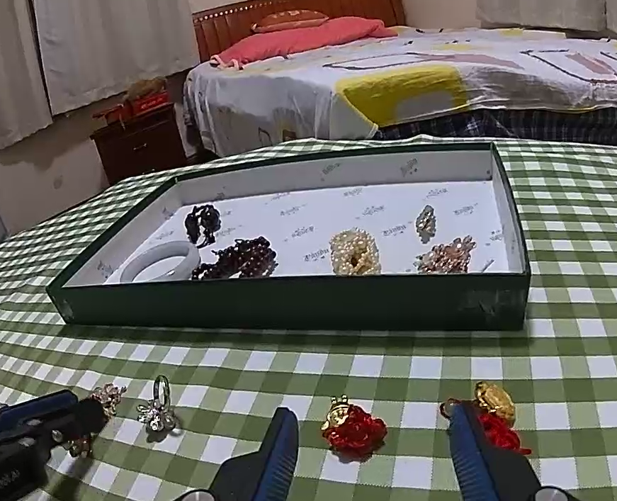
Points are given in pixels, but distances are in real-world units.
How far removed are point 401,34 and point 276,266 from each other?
2326 millimetres

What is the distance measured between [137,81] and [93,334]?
2380 millimetres

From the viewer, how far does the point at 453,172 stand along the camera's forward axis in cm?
36.7

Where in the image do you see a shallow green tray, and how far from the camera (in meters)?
[300, 310], 0.229 meters

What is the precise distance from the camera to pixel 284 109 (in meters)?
0.808

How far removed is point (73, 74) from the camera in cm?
203.4

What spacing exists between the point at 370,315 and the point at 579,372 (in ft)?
0.353

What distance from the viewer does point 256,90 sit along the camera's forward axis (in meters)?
0.992

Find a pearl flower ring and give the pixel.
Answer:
[156,412]

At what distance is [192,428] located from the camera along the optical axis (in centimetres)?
19.0

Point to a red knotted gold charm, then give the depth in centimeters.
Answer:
(354, 429), 15.8 centimeters

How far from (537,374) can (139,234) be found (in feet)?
1.180

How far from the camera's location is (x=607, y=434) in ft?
0.431

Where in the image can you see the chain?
(107, 395)

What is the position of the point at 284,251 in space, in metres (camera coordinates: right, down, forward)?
(-0.018, 0.000, 0.319)

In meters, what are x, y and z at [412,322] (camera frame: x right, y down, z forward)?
(0.052, 0.036, 0.213)

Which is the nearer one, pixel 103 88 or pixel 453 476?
pixel 453 476

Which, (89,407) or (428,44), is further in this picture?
(428,44)

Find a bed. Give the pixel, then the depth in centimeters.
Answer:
[456, 74], 63.8 centimeters

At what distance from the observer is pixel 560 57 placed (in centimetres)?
87.3

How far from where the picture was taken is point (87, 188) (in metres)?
2.421

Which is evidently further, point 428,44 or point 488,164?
point 428,44
